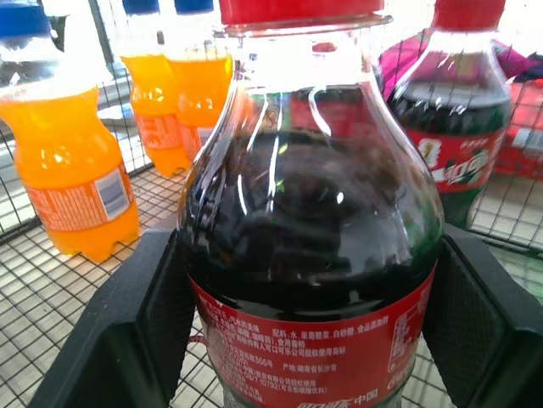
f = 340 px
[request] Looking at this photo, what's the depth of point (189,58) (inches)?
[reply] It's roughly 9.9 in from the lens.
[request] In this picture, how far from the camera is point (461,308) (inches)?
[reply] Depth: 2.6 in.
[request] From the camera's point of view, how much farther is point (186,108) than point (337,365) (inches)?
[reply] Around 8.4 in, I think.
